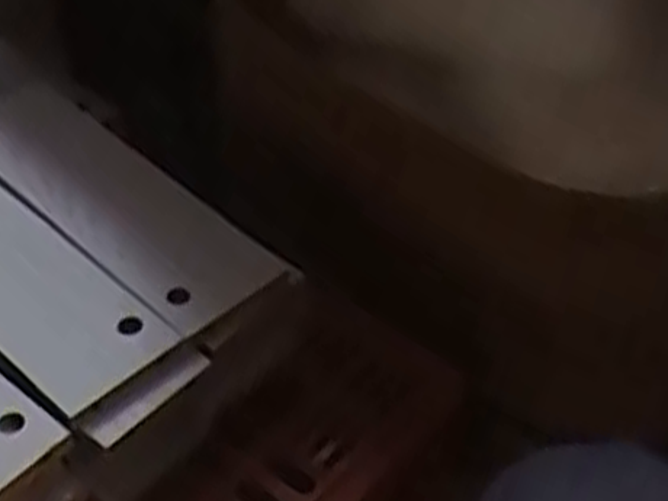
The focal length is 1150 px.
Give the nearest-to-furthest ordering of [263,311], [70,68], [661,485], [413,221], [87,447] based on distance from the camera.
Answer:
[661,485], [87,447], [263,311], [413,221], [70,68]

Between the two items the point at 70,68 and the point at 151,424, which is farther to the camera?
the point at 70,68

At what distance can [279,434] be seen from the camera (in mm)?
721

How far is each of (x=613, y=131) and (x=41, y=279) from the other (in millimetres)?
376

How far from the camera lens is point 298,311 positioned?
0.701 metres

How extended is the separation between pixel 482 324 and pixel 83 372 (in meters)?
0.281

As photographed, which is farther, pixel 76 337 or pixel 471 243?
pixel 471 243

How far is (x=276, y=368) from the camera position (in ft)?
2.327

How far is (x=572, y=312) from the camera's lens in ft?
2.328

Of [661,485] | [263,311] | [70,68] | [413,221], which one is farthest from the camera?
[70,68]

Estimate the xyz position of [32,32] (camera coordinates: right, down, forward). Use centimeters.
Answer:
(-31.9, -23.1, 120.8)

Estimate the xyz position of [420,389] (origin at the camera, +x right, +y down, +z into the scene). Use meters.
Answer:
(0.064, 0.103, 0.846)

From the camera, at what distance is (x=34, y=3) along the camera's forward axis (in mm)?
1155

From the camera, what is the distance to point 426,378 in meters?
0.835

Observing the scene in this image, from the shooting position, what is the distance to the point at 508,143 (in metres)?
0.868

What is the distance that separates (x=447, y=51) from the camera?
0.822 metres

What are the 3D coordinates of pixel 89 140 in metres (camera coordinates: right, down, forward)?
(-0.161, -0.072, 0.750)

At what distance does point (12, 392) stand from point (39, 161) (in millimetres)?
186

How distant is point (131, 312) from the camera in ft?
2.152

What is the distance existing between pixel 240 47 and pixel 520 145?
0.224m

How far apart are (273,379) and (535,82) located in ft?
0.859

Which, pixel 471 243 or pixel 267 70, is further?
pixel 267 70

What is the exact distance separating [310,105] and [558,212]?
19.7 cm
